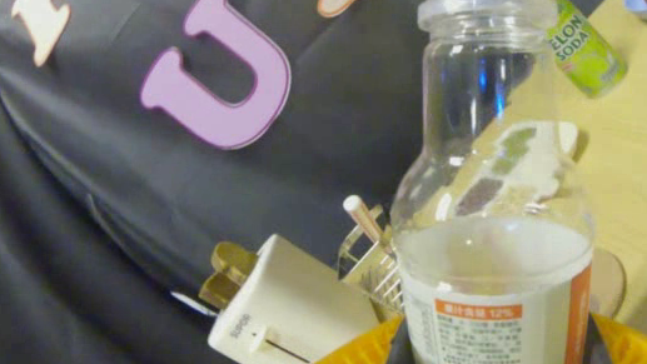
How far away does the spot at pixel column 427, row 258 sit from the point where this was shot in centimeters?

10.1

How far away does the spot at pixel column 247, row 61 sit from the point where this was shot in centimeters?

73.6

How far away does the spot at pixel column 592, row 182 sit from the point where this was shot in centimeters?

27.5

